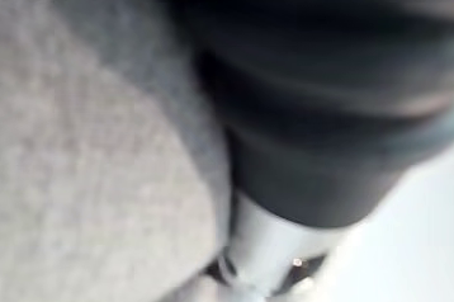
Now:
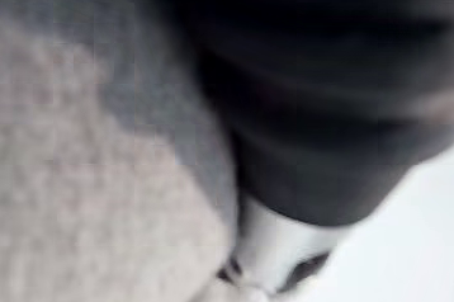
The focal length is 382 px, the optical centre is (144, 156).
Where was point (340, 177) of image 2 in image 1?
on the gripper
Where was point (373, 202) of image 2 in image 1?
on the gripper
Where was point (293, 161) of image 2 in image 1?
on the gripper
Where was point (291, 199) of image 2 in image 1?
on the gripper
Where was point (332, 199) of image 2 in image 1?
on the gripper
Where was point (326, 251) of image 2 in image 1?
on the gripper
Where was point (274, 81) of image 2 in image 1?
on the gripper
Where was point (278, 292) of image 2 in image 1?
on the gripper
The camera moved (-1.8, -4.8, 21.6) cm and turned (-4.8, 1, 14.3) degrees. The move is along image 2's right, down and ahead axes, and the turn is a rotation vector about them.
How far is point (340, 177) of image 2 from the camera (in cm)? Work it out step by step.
Match in image 1: it moves with the camera, so can't triangulate
Estimated depth ≈ 6.4 cm
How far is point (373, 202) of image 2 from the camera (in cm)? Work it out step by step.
Match in image 1: it moves with the camera, so can't triangulate
Estimated depth ≈ 6.9 cm
